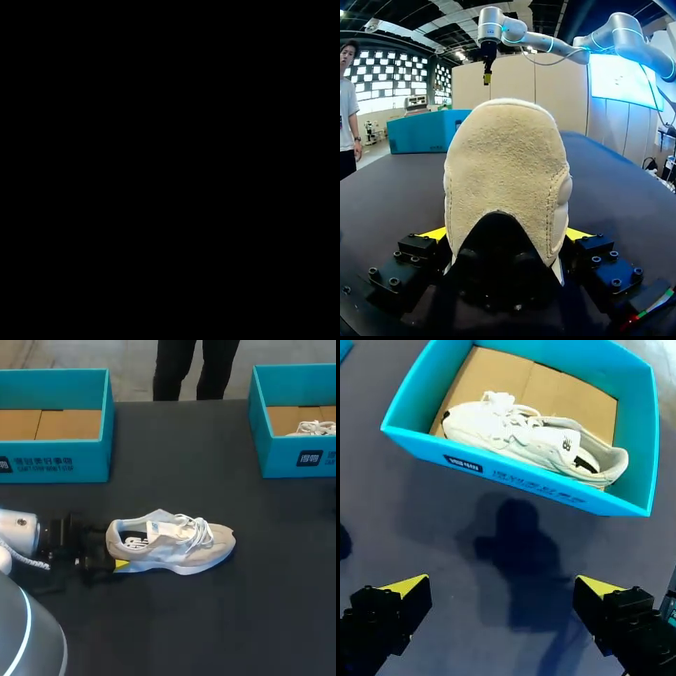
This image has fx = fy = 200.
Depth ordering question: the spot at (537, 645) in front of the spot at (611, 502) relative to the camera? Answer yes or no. no
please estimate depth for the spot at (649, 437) 24.9 cm
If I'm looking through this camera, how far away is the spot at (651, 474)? 23.7 cm
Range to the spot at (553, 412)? 35.6 cm
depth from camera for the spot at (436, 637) 33.1 cm
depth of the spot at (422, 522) 33.4 cm
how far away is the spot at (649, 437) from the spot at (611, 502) 14.8 cm
